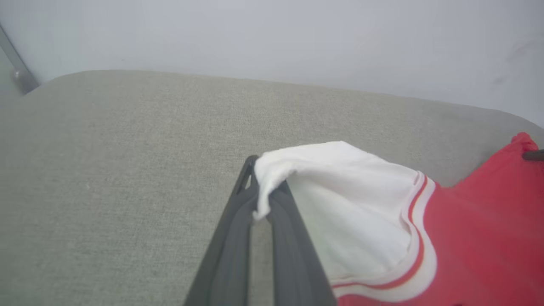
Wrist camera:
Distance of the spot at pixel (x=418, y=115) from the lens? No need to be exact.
37 cm
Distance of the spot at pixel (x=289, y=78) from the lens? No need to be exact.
59 cm
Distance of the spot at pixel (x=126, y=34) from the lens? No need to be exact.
50 cm
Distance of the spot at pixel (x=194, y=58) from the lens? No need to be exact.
54 cm
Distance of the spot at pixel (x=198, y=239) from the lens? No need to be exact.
17 cm
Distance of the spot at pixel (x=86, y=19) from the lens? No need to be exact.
47 cm
